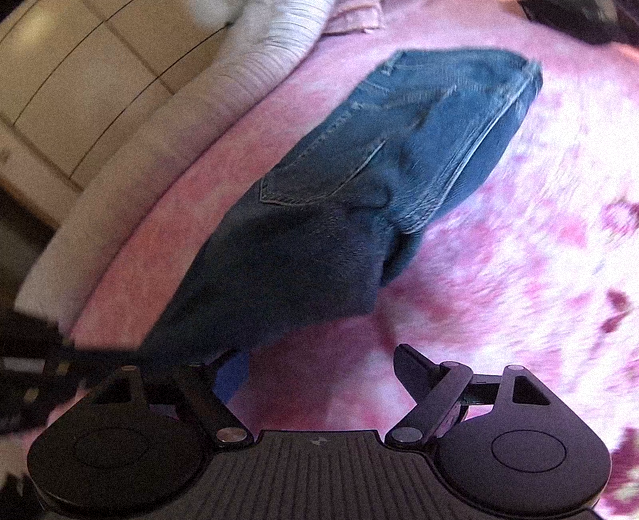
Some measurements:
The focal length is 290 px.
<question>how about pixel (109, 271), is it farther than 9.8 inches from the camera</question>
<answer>yes</answer>
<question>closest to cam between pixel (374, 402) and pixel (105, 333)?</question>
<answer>pixel (374, 402)</answer>
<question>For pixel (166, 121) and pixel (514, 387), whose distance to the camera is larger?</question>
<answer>pixel (166, 121)</answer>
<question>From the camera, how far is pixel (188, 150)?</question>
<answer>20.9 inches</answer>
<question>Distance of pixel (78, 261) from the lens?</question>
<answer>18.6 inches</answer>
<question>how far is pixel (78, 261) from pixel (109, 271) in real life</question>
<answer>2.9 inches</answer>
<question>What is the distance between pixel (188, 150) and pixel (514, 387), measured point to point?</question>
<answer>24.8 inches</answer>
